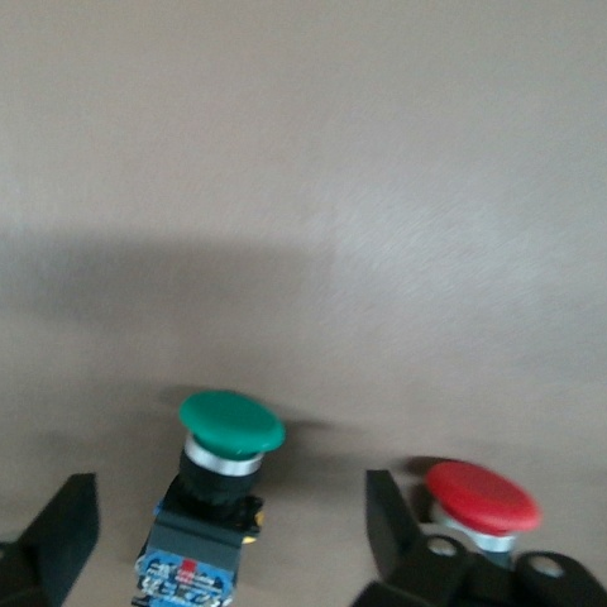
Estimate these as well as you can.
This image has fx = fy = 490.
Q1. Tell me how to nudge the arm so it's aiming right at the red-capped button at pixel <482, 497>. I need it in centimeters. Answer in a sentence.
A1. I'd say 8.9cm right and 1.0cm down.

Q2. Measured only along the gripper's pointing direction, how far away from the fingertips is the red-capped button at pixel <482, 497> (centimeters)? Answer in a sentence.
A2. It's 0.7cm.

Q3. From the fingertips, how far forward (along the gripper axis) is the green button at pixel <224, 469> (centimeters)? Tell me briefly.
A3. Roughly 0.7cm.

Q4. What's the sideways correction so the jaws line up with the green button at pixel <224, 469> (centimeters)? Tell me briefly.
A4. Roughly 0.3cm left.

